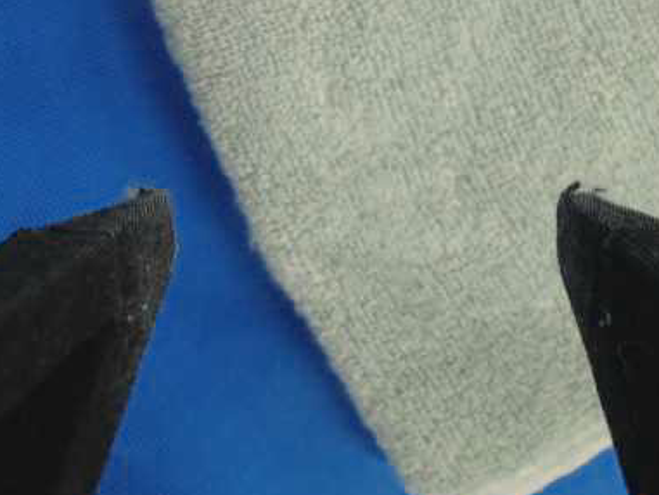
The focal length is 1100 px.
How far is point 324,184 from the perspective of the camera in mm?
253

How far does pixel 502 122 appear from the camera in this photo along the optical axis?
10.06 inches

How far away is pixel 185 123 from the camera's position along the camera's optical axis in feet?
0.859

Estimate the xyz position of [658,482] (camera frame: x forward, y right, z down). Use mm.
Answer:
(129, 38, 27)

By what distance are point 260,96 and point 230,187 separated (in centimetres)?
2.8

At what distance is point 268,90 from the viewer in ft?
0.815

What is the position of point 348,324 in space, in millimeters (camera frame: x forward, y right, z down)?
(258, 4, 18)

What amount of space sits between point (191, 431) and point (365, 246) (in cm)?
6.7

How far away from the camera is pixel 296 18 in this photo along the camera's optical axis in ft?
0.806

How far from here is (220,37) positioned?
24.5cm

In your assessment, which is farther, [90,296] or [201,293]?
[201,293]

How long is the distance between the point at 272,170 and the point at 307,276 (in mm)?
26

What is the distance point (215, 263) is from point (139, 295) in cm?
12.2

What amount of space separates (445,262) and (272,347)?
0.161 ft

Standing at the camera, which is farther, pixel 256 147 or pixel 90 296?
pixel 256 147

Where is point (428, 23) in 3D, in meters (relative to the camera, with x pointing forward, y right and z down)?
(0.248, 0.022, -0.051)

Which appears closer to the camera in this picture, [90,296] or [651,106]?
[90,296]

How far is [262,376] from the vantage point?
27.8 cm

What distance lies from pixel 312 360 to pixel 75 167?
0.075 metres

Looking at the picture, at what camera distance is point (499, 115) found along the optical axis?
0.255m

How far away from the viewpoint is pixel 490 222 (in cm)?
26.0
